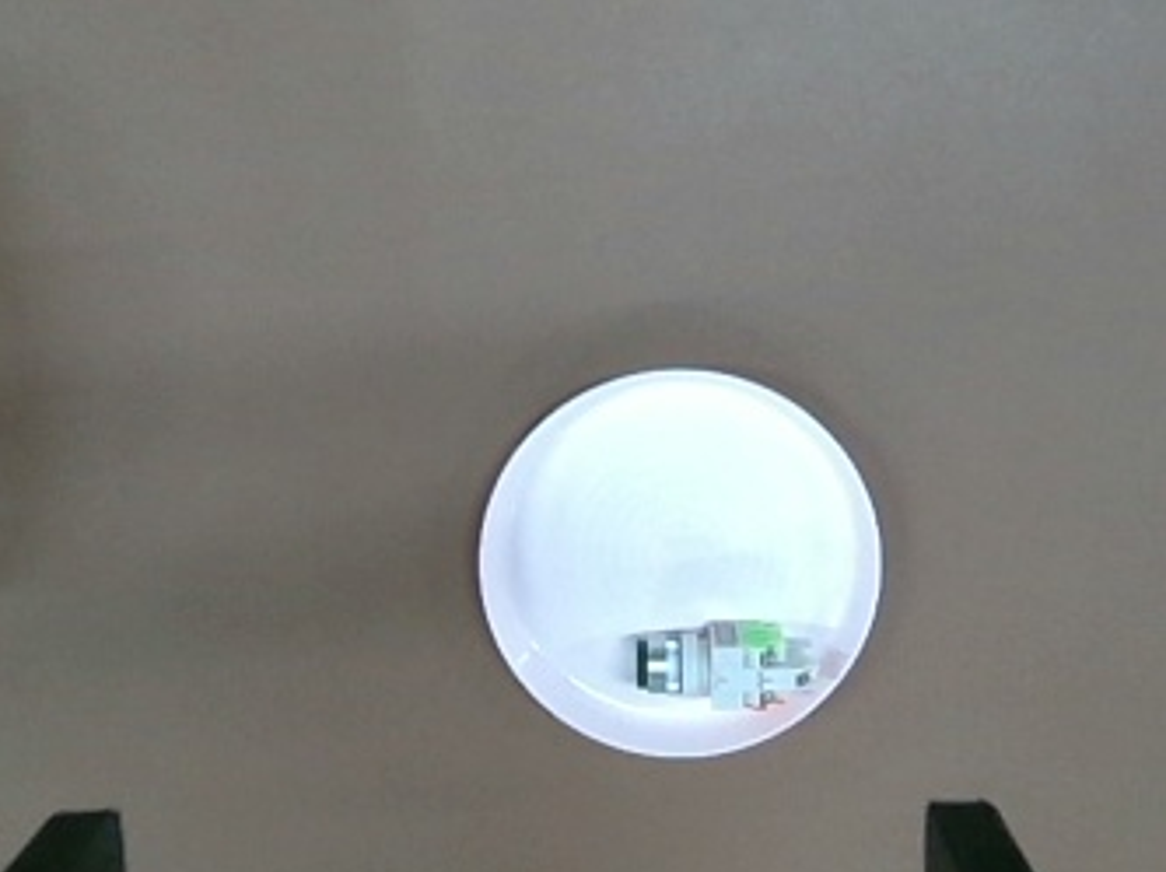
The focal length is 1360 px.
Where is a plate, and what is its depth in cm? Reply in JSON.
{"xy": [674, 499], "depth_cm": 63.0}
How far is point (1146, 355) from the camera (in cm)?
61.9
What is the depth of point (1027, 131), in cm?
60.7
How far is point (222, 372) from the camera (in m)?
0.633
